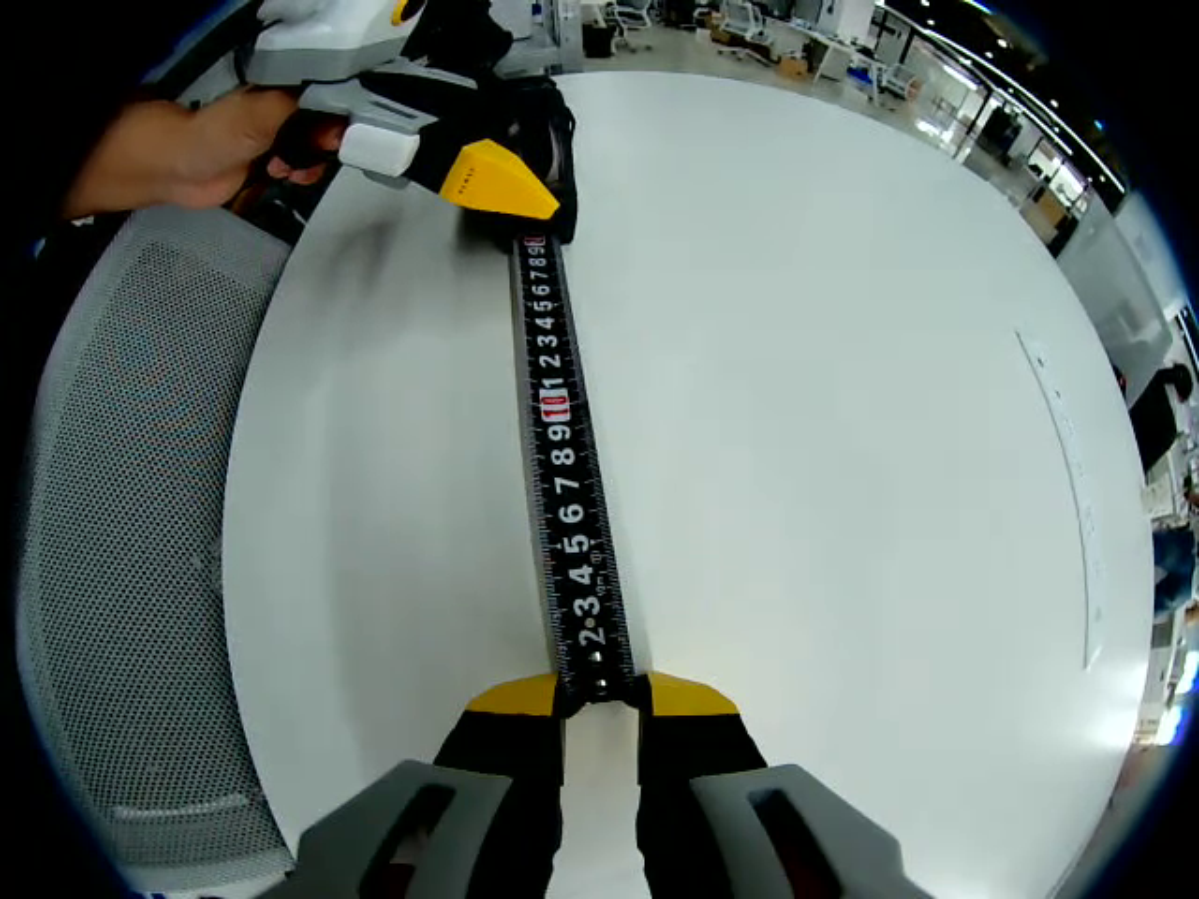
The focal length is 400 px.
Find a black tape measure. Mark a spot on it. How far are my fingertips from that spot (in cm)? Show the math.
Where the fingertips would meet: at (614, 658), depth ≈ 12.5 cm
Black tape measure: at (576, 560), depth ≈ 11.5 cm
Forward = object depth - fingertip depth = 11.5 - 12.5 = -1.0 cm
Right of the fingertips ≈ -1.2 cm
Down from the fingertips ≈ -3.7 cm
Total distance = √(forward² + right² + down²) = √((-1.0)² + (-1.2)² + (-3.7)²) = 4.0 cm
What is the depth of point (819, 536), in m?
0.137
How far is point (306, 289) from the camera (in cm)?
18.0
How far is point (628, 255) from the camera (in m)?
0.173
